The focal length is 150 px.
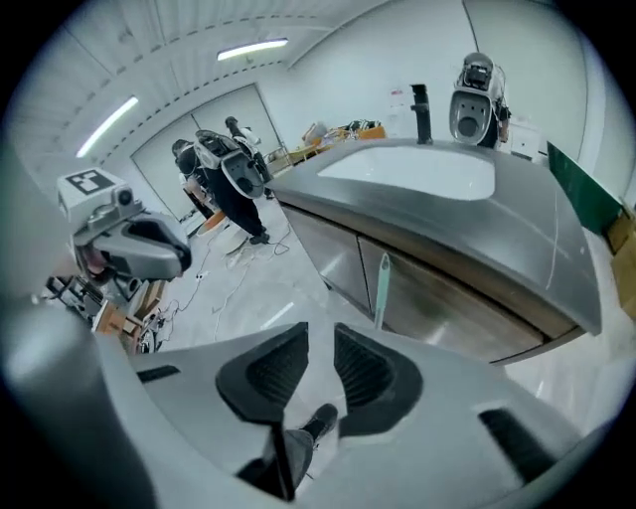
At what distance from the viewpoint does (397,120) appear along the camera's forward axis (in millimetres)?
1743

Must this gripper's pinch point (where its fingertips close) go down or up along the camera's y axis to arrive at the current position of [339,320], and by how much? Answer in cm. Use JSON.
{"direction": "down", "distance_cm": 36.5}

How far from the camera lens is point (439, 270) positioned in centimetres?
18.9

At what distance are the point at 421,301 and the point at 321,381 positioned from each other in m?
0.72

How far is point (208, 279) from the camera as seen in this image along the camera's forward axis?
1605mm

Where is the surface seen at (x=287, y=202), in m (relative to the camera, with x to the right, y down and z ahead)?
(-0.106, -0.161, 0.475)

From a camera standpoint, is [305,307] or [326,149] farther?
[326,149]

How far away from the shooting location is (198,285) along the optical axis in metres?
1.59

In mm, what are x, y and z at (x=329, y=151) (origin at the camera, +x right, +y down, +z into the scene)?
(41, -429, 577)

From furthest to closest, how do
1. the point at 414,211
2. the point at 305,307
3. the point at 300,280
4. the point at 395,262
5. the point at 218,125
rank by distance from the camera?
the point at 218,125
the point at 300,280
the point at 305,307
the point at 395,262
the point at 414,211

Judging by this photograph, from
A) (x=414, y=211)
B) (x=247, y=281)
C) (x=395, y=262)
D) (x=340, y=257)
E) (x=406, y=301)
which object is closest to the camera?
(x=414, y=211)

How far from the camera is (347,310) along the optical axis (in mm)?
875

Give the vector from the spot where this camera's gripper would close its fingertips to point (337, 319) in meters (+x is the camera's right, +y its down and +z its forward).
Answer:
(0.112, 0.362, 0.748)

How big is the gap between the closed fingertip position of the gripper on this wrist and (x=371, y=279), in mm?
321

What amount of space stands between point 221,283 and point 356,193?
5.689ft

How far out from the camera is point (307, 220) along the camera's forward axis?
0.44 metres

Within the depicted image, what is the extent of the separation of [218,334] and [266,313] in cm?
51.9

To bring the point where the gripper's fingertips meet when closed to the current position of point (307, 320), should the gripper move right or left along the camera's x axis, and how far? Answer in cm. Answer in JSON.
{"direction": "left", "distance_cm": 7.3}

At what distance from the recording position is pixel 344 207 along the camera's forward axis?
252mm

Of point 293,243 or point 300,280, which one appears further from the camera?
point 293,243

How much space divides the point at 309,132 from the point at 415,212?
13.733 feet

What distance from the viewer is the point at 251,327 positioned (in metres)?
0.99

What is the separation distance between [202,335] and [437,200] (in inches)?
68.97

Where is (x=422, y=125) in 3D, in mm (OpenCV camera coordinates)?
(308, -376, 316)

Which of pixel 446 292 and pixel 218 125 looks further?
pixel 218 125

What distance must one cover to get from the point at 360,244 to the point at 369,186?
0.394 feet

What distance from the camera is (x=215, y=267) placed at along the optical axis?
67.78 inches
